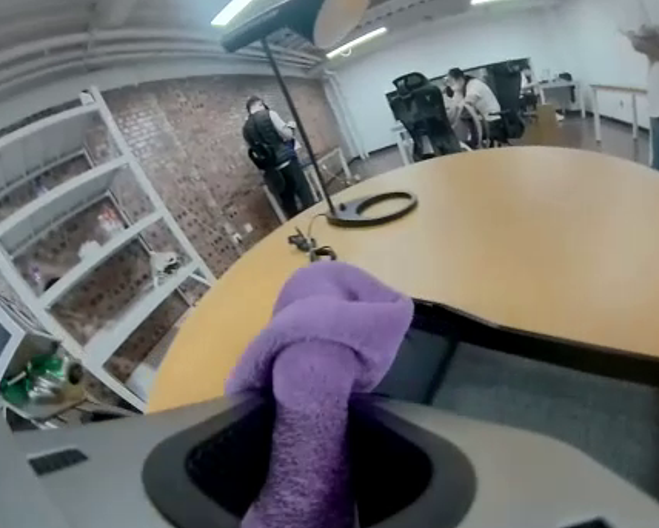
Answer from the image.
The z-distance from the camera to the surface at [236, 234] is 242 centimeters.
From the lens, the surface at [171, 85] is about 179 centimeters away.
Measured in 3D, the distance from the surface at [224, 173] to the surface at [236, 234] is 71 centimeters.
